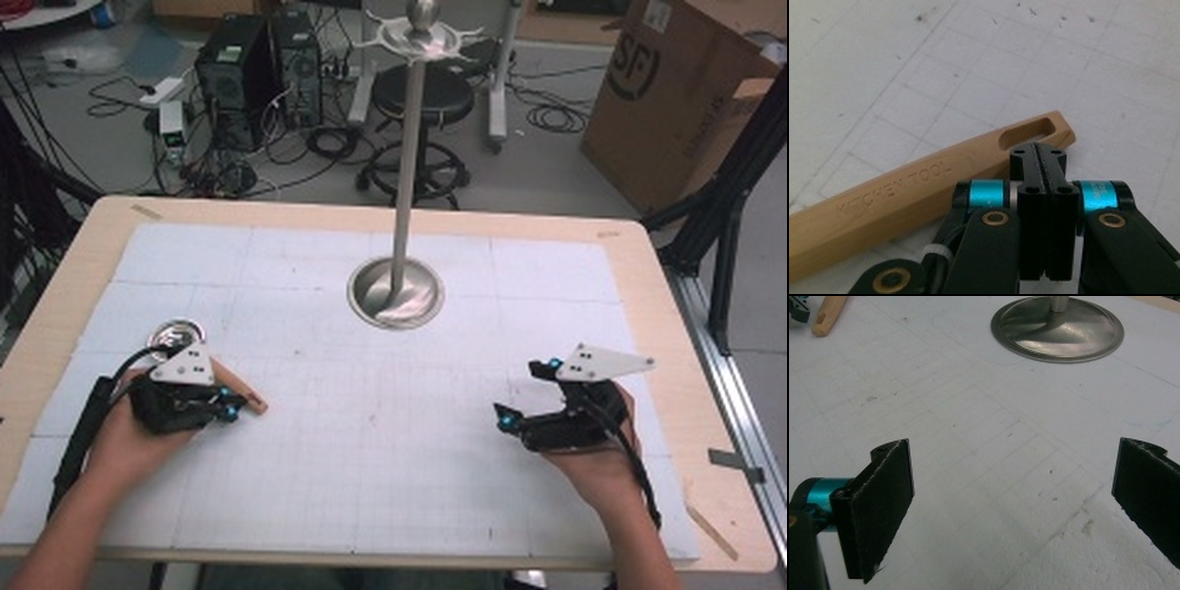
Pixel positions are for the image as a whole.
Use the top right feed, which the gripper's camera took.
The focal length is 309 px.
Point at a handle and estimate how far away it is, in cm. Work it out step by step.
Pixel: (890, 212)
Edge pixels: (884, 173), (909, 230)
Size in the image = sqrt((909 - 884)**2 + (230 - 173)**2) = 62 px
Real size ~ 2.1 cm
Depth = focal length * real size / size in the image = 309 * 2.1 / 62 = 10.5 cm
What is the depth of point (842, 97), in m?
0.141
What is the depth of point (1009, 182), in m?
0.082
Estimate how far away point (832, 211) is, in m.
0.099
